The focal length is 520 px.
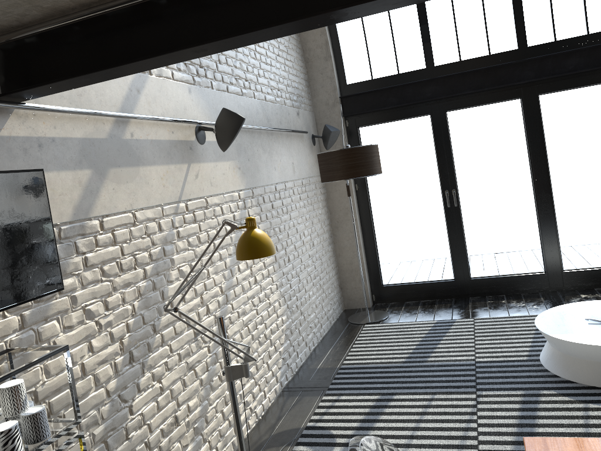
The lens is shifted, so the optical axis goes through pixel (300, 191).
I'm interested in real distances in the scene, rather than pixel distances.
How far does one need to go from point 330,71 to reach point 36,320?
490cm

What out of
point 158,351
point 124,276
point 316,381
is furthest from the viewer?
point 316,381

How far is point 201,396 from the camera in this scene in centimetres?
320

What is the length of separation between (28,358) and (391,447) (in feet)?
4.69

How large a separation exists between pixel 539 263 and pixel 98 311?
657 cm

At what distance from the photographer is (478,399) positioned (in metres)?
3.67

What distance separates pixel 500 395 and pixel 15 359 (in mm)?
3119

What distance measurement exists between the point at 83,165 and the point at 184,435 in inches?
64.6

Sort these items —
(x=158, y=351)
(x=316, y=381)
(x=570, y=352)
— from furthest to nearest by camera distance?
(x=316, y=381) > (x=570, y=352) > (x=158, y=351)

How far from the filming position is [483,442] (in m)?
3.13

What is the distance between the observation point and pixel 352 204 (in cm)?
642

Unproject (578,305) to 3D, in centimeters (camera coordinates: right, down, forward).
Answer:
(236, 97, 441)

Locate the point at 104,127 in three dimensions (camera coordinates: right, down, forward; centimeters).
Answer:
(-101, -33, 268)

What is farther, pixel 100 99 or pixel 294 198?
pixel 294 198

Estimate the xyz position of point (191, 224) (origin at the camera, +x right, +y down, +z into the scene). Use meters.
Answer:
(-0.71, 0.21, 3.38)

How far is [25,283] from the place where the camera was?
163 centimetres

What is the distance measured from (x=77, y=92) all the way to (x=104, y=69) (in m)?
0.76

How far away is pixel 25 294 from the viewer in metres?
1.63

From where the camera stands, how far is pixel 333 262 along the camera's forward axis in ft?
21.0

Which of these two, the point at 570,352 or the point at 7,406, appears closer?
the point at 7,406

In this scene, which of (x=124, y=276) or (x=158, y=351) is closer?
(x=124, y=276)

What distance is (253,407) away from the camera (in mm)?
3833

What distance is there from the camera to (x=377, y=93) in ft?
20.7
